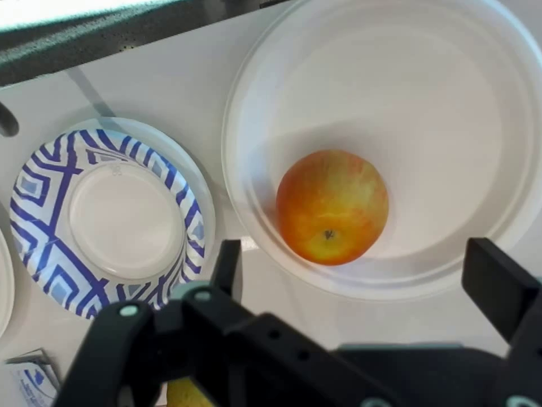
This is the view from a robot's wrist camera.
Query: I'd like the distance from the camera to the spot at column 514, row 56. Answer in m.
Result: 0.25
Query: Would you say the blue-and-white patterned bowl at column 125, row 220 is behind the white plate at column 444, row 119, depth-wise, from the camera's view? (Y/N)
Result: Y
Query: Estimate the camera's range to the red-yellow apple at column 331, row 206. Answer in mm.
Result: 250
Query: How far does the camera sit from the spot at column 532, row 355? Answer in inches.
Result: 3
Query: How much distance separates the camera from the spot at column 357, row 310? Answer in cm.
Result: 33
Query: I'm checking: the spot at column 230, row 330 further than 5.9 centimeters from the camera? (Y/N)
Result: Y
